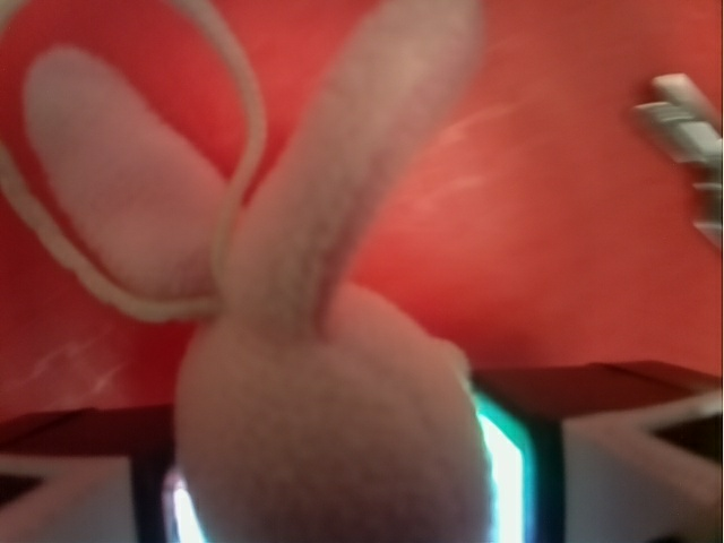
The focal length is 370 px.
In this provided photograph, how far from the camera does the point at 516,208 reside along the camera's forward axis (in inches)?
2.95

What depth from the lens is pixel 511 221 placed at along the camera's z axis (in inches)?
2.97

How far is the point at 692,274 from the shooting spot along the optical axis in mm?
81

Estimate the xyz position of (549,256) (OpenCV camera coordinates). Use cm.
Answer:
(4.4, -0.4, 7.8)

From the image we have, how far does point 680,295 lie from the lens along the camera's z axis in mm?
82

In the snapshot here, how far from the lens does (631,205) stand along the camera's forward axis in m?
0.075

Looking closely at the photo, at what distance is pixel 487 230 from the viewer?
0.248 ft

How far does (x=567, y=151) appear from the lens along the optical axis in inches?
2.84

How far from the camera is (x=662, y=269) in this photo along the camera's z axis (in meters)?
0.080

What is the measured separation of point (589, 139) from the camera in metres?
0.072
